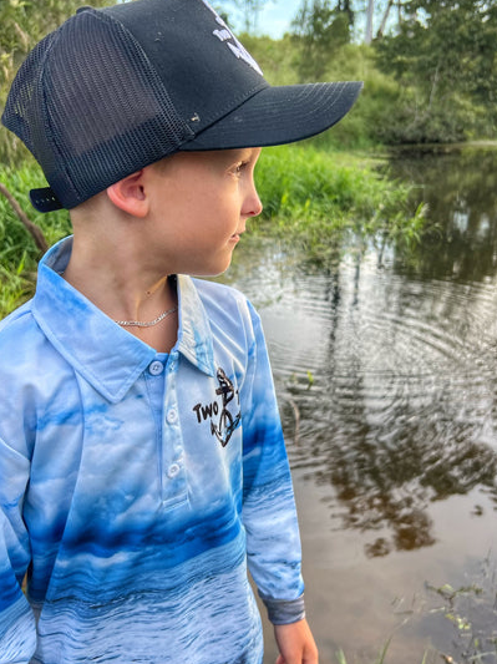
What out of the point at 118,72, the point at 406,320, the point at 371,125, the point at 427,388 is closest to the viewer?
the point at 118,72

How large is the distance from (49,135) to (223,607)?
73 centimetres

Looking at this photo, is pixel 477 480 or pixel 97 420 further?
pixel 477 480

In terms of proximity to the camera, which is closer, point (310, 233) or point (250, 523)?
point (250, 523)

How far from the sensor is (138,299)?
1.02m

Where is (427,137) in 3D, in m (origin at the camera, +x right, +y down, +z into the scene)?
(5.16, -5.59, 19.98)

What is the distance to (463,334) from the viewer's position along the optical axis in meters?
4.92

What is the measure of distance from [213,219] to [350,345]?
149 inches

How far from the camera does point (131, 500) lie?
920mm

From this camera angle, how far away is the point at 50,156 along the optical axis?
933 mm

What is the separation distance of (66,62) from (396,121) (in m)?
20.2

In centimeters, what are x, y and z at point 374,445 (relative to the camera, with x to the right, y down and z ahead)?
(63, 57, 348)

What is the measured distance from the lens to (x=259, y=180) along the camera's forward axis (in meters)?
8.20

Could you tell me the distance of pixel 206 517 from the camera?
99 cm

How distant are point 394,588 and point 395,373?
74.3 inches

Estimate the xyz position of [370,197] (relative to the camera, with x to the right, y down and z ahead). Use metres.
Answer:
(1.55, -1.70, 8.79)

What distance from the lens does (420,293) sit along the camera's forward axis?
228 inches

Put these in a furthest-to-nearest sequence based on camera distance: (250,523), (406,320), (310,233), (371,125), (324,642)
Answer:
1. (371,125)
2. (310,233)
3. (406,320)
4. (324,642)
5. (250,523)

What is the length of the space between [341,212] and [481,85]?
14.5 m

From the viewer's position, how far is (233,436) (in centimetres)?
106

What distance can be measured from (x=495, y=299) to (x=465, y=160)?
41.0ft

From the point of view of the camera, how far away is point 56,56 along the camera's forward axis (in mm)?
892

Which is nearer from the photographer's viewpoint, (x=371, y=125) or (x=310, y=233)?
(x=310, y=233)
